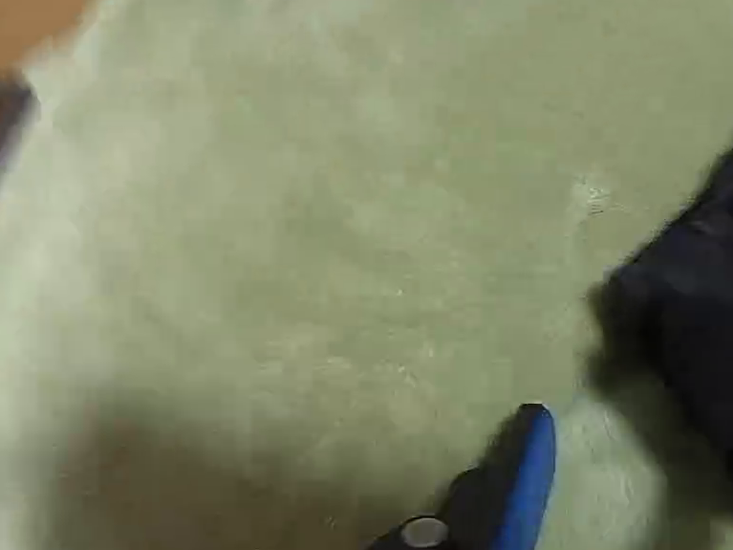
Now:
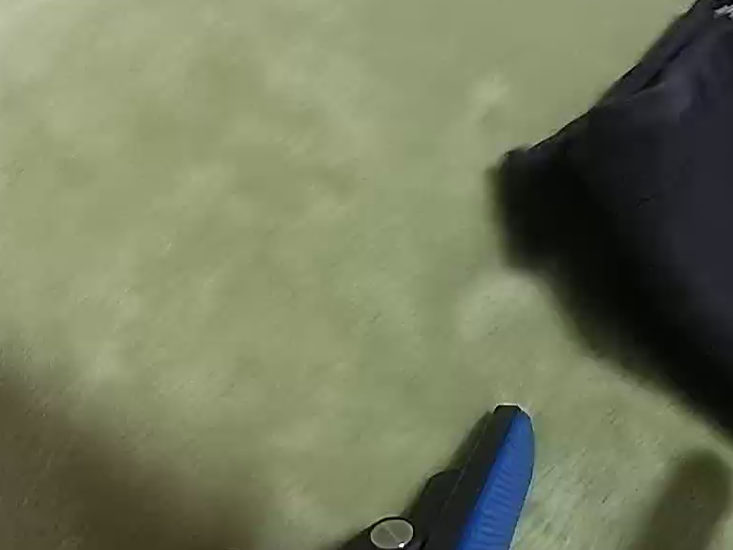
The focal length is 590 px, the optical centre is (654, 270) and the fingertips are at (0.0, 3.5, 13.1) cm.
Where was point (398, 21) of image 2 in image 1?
[490, 127]
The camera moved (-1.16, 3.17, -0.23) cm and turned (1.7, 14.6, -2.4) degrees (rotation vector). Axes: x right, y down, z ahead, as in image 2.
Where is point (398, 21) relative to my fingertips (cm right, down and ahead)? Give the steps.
Same point in image 1: (490, 127)
Lens distortion: too large to triangulate
Depth by eye ≈ 14.6 cm
Right of the camera ≈ -7.3 cm
Down from the camera ≈ -7.1 cm
Offset = (right, down, depth) − fingertips = (-7.3, -7.1, 14.6) − (0.0, 3.5, 13.1) = (-7.3, -10.6, 1.5) cm
If I closed now, would that point be between the fingertips? no
